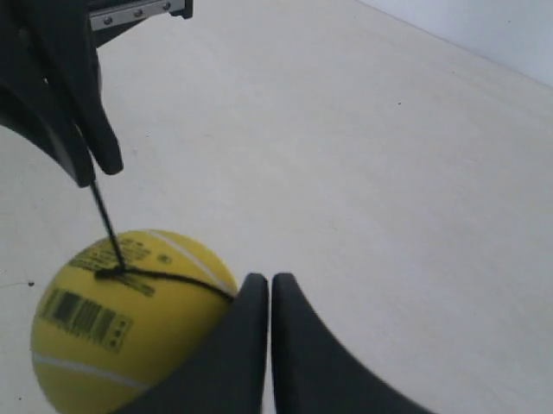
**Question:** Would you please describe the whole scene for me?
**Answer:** A yellow ball with pale curved lines and dark printed markings is at the lower left, with a dark cord tied around it. Black gripper parts appear at the upper left and along the bottom, and the cord runs up from the ball to the upper one. The background is a plain, pale surface with a few small specks.

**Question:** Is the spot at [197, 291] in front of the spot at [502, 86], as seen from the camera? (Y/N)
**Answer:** Y

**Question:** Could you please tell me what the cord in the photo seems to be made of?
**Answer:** It seems to be made of dark string or a similar flexible fibre.

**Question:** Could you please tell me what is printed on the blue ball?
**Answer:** The ball is yellow, with dark block-like markings.

